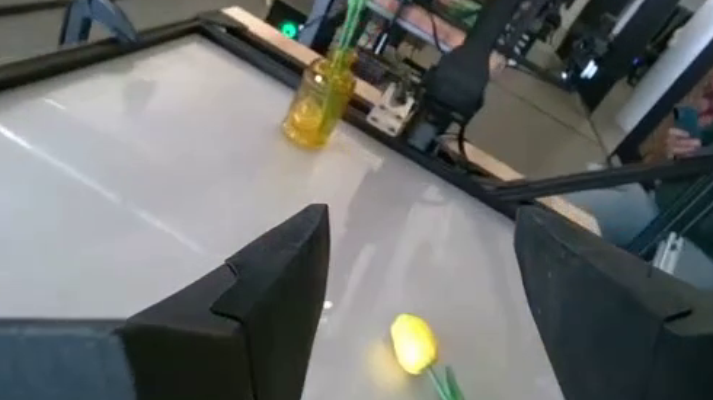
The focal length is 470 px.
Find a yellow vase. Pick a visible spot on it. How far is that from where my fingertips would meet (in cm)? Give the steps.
Where the fingertips would meet: at (429, 230), depth ≈ 11.0 cm
Yellow vase: at (326, 86), depth ≈ 55.1 cm
Forward = object depth - fingertip depth = 55.1 - 11.0 = 44.1 cm
Right of the fingertips ≈ -7.9 cm
Down from the fingertips ≈ -9.1 cm
Distance = √(forward² + right² + down²) = √(44.1² + (-7.9)² + (-9.1)²) = 45.7 cm
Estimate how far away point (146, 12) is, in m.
2.502
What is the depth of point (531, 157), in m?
3.366
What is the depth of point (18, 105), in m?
0.418
